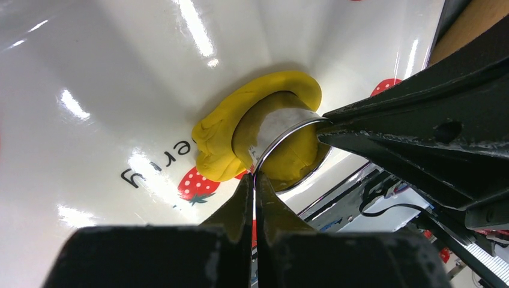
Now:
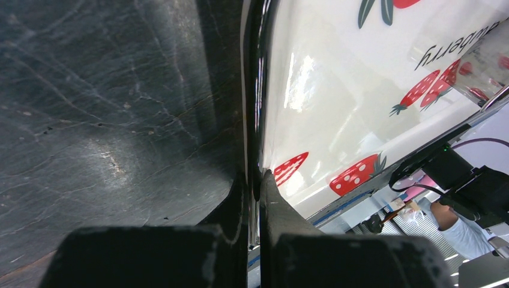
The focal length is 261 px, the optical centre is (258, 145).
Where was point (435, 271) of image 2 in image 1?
on the gripper
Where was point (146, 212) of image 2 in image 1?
out of view
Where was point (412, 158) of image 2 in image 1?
[377, 180]
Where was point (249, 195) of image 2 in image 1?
on the gripper
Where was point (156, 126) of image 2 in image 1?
out of view
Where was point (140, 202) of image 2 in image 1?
out of view
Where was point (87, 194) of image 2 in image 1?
out of view
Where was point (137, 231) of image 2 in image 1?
on the gripper
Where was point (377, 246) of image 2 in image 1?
on the gripper
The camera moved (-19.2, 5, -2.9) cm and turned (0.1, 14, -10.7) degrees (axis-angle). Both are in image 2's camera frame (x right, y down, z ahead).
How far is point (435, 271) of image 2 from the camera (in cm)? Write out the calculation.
In image 1: it moves with the camera, so can't triangulate
Depth by eye ~ 3.0 cm
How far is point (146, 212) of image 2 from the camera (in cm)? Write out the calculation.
In image 1: out of view, so can't triangulate
Depth by eye ~ 12.4 cm
